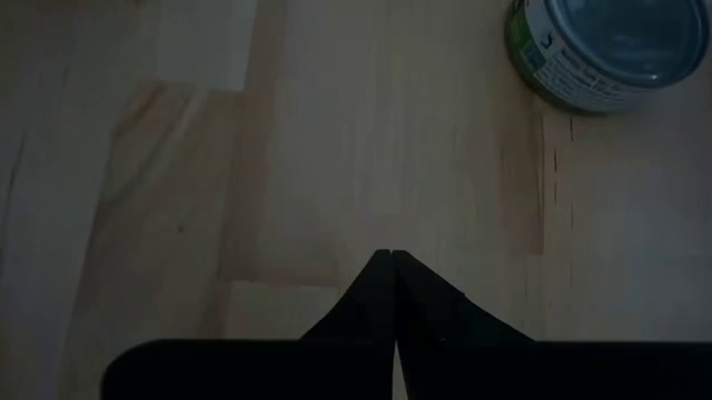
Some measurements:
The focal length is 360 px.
<question>Point (x=220, y=21) and point (x=152, y=316): which is further from the camera?</question>
<answer>point (x=220, y=21)</answer>
<question>Along the viewing direction, how far away is point (x=181, y=91) in millimeters? Roughly is fine.</question>
<answer>148</answer>
<question>Please identify which of point (x=213, y=149) and point (x=569, y=167) is nearest the camera.</question>
<answer>point (x=213, y=149)</answer>
<question>please estimate depth for point (x=595, y=232)
Answer in millimeters. Roughly is fine.</question>
<answer>169</answer>
<question>Estimate the distance between the camera and point (x=346, y=27). Answer in millimeters. Roughly is fine.</question>
<answer>170</answer>
<question>What distance is there between point (x=213, y=149) and point (x=569, y=167) in millimeters? Roughly is fine.</question>
<answer>164</answer>
<question>What's the as-the-crow-flies distance from point (x=346, y=27) to point (x=595, y=232) in millimeters? Roughly is fine.</question>
<answer>153</answer>
<question>Roughly how far is point (x=152, y=316) from point (x=181, y=91) in the actual scene in millimeters? Roughly is fine.</question>
<answer>89</answer>
